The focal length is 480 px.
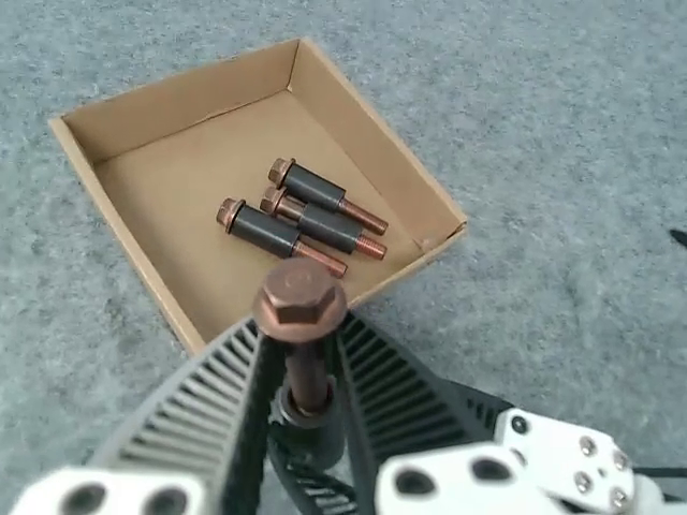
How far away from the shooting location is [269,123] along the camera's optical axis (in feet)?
1.049

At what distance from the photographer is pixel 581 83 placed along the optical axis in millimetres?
403

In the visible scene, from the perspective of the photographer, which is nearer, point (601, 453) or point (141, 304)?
point (601, 453)

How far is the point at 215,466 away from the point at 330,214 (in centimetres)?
20.5

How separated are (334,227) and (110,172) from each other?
0.439 feet

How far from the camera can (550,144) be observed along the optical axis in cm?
35.8

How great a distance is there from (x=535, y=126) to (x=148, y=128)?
0.271 metres

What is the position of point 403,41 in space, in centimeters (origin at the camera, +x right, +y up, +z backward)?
(4.8, 17.7, -39.3)

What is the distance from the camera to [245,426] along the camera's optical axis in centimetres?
8.7

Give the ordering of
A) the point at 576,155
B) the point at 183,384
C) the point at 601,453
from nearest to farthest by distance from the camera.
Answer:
1. the point at 183,384
2. the point at 601,453
3. the point at 576,155

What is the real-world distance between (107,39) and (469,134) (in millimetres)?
262

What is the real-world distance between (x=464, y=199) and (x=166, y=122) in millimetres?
188

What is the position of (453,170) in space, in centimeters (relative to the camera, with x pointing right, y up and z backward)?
(7.4, 6.1, -32.8)

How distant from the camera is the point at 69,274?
24.6 centimetres

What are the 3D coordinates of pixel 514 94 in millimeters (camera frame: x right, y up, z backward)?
(134, 130, -381)

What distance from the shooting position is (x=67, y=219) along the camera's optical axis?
0.262 meters

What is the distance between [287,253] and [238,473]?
18.7cm

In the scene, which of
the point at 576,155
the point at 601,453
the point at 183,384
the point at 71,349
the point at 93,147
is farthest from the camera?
the point at 576,155

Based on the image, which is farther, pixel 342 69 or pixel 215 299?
pixel 342 69

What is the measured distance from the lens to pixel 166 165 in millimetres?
290

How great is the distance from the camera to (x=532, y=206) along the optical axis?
1.059 ft

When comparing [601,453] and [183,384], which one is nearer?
[183,384]

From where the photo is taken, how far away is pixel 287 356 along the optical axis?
0.115 metres
